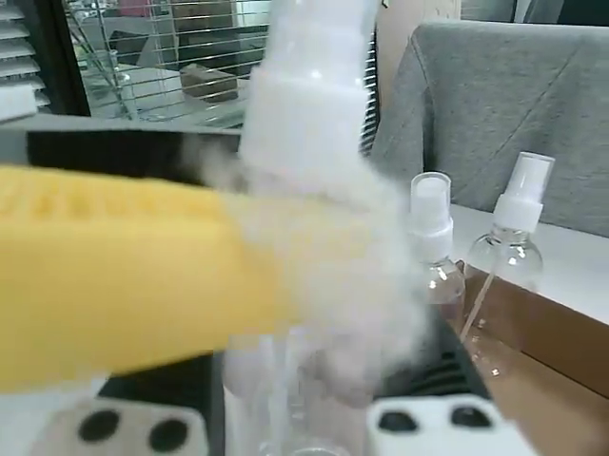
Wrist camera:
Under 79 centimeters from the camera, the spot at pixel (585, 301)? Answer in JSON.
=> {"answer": true}
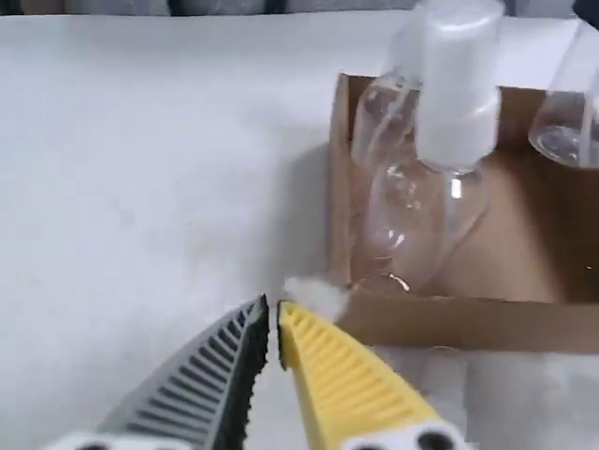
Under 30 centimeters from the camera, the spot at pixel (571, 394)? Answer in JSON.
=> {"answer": true}
